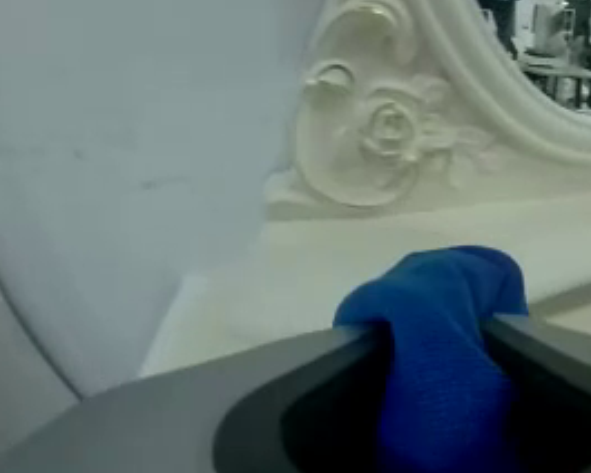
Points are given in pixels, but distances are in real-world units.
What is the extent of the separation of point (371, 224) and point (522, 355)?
252mm

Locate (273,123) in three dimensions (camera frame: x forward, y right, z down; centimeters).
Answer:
(32.3, -2.5, -10.5)

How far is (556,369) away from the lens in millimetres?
64

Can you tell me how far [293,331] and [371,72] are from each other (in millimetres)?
202

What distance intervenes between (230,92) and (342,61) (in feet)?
0.39

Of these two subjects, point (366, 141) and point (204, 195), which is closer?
point (366, 141)

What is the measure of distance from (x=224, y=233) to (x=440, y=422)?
34.0cm

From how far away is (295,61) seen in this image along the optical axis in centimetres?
28.6

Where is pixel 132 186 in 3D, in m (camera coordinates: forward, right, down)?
(0.388, -0.181, -0.048)

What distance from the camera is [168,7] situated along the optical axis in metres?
0.28

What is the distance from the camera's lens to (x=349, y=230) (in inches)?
12.65

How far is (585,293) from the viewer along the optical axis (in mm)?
282

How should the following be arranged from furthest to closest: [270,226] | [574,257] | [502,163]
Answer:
[270,226], [502,163], [574,257]

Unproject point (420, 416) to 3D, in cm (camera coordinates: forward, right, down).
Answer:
(8.9, 3.1, 5.2)

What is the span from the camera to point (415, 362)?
0.301ft

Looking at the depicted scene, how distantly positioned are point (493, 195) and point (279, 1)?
27.9cm

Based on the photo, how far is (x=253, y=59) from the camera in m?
0.29

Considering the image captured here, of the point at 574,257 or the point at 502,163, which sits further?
the point at 502,163

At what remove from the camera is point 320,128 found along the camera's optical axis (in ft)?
0.91

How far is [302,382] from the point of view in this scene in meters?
0.08

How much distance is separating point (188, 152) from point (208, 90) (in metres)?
0.07

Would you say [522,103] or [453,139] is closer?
[522,103]

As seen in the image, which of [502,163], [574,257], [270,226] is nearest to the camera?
[574,257]
